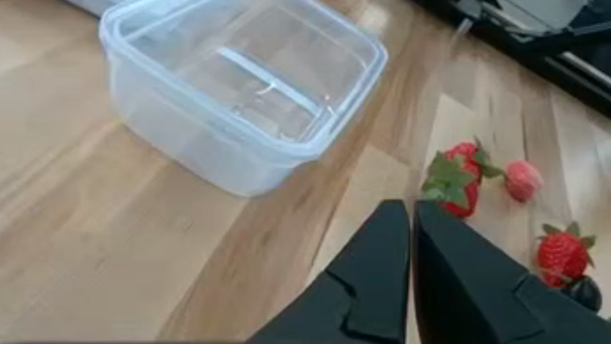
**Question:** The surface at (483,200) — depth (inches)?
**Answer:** 15.8 in

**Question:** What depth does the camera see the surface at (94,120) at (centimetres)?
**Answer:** 29.8 cm

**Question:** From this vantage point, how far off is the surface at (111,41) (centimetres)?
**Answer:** 26.1 cm

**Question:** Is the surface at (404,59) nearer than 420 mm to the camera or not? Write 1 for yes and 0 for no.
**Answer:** 0

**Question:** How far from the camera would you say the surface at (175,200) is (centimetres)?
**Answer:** 28.2 cm

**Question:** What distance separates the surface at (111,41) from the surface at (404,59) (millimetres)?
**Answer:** 326 mm

